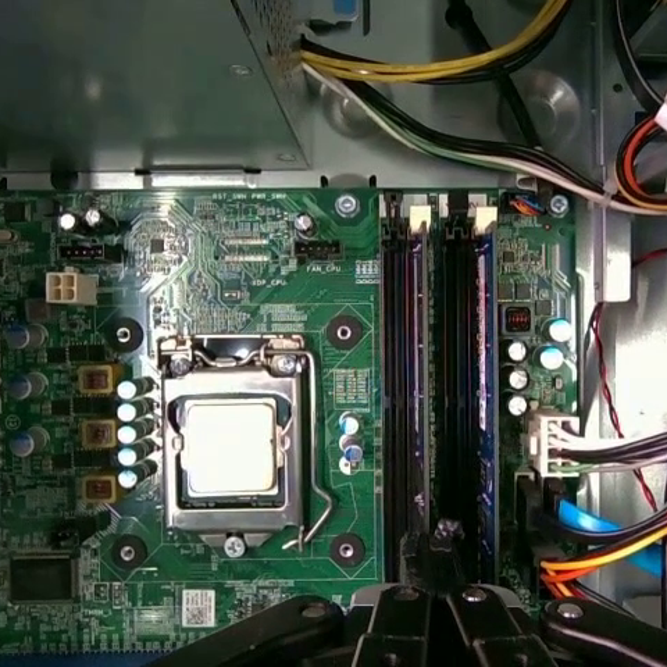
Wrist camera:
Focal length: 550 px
The physical width of the square silver processor at column 231, row 457 comes out to 1.2 inches.
The range from the camera to the square silver processor at column 231, row 457 is 7.2 inches.
The range from the camera to the motherboard at column 227, row 389 is 7.2 inches.
